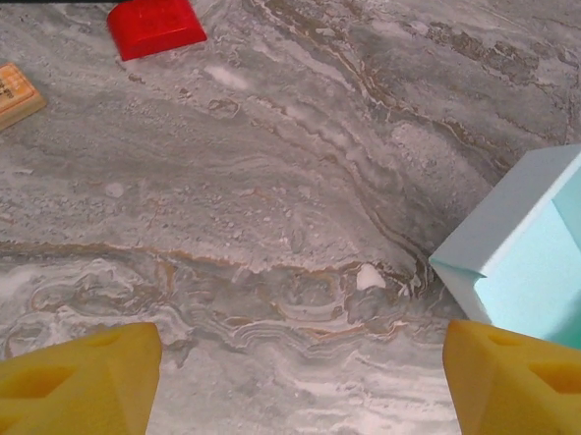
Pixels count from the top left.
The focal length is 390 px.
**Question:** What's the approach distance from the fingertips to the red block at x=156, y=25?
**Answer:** 22.3 centimeters

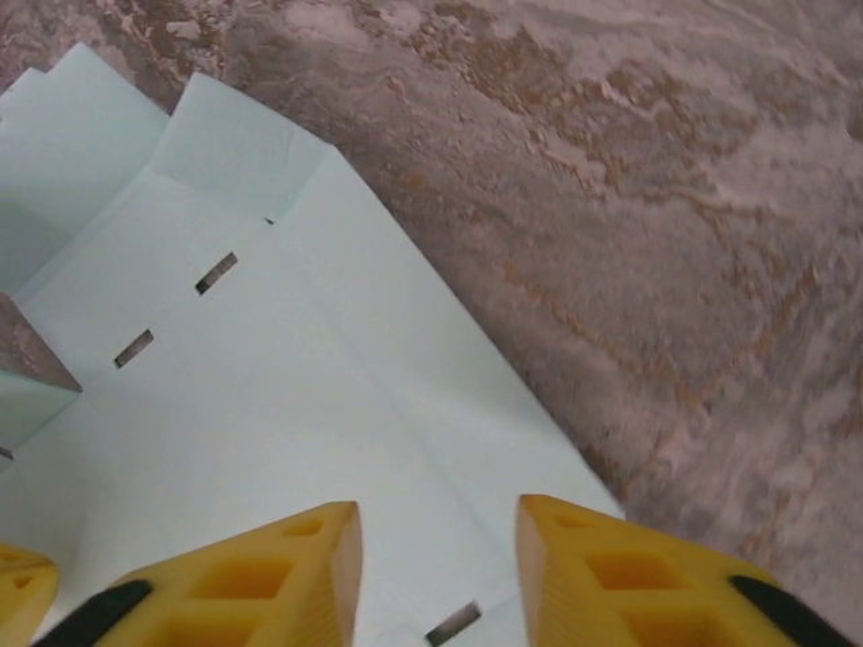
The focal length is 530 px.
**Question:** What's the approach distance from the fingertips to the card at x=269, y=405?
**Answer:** 9.0 centimeters

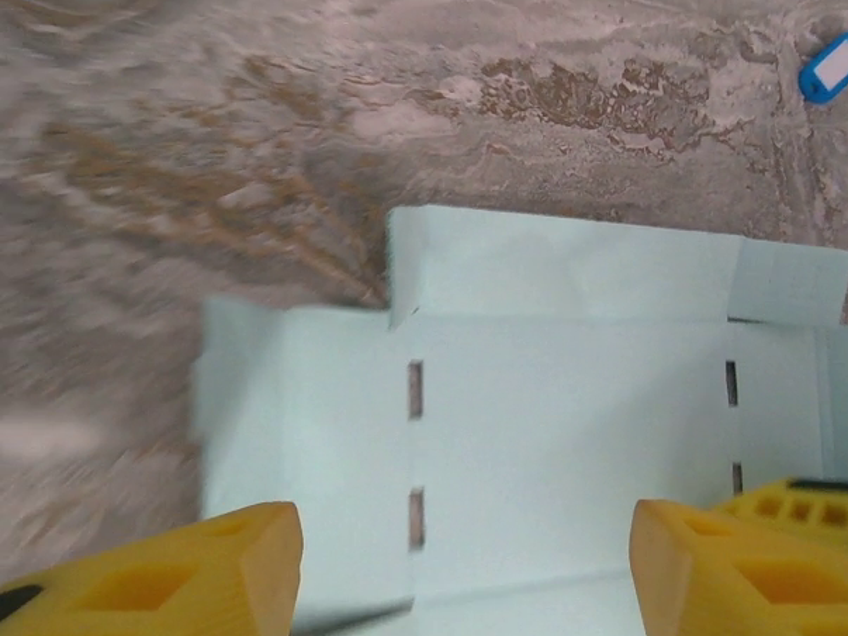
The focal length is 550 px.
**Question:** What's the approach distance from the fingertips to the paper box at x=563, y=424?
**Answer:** 11.2 centimeters

